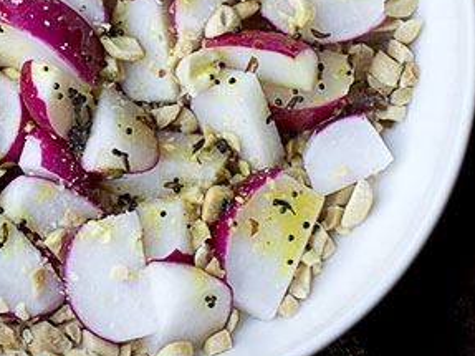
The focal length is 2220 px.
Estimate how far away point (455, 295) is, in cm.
61.3
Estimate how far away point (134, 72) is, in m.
0.577
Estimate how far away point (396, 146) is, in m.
0.579
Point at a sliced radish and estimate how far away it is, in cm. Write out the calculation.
Position in the image: (265, 239)
Edge pixels: (245, 310), (283, 171)
Apparent size = sqrt((283 - 245)**2 + (310 - 171)**2) = 144 px
True size ~ 3.7 cm
Distance = focal length * true size / apparent size = 2220 * 3.7 / 144 = 57.0 cm
